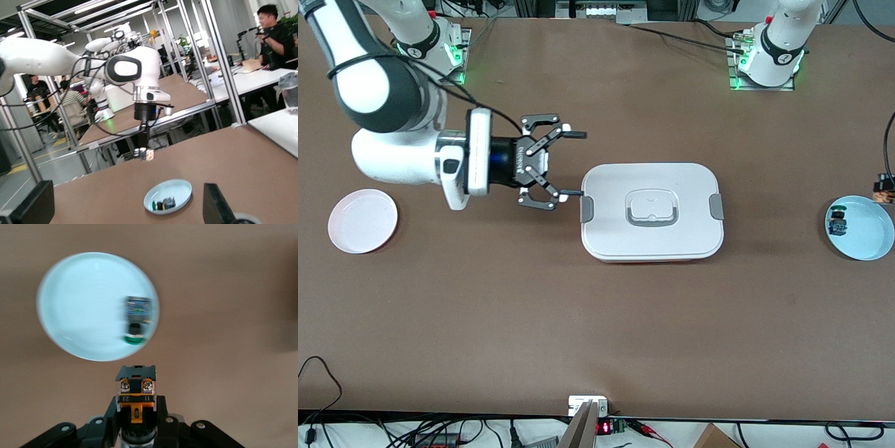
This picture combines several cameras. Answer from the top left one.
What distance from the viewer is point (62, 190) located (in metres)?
1.35

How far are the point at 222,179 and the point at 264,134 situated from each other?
36.8 centimetres

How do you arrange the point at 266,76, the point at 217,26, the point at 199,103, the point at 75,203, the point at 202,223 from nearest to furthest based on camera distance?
the point at 202,223 < the point at 75,203 < the point at 217,26 < the point at 199,103 < the point at 266,76

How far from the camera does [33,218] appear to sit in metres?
0.12

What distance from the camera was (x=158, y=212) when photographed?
2.907 ft

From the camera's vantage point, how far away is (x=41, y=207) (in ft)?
0.44

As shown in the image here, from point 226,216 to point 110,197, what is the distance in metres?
1.07

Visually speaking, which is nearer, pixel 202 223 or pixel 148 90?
pixel 148 90

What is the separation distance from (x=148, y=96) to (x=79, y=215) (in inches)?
25.36

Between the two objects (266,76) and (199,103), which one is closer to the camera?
(199,103)

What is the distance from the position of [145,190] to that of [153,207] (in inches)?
6.12

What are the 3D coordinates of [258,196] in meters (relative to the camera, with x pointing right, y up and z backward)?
(0.341, -0.263, -0.811)

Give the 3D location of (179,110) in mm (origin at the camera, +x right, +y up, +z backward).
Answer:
(250, 11, -2067)

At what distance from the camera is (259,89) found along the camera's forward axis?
6.573ft

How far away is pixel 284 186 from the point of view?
81.5 cm

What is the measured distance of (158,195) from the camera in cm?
99.4

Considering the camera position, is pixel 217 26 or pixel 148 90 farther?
pixel 217 26

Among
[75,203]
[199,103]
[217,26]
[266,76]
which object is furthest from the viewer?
[266,76]

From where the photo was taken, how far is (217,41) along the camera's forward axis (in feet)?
4.18

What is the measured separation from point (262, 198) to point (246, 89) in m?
1.39

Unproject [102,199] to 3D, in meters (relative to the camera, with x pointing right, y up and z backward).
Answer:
(-0.201, -0.376, -1.119)

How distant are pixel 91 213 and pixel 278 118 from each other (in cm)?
99.4

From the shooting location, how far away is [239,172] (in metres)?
0.97
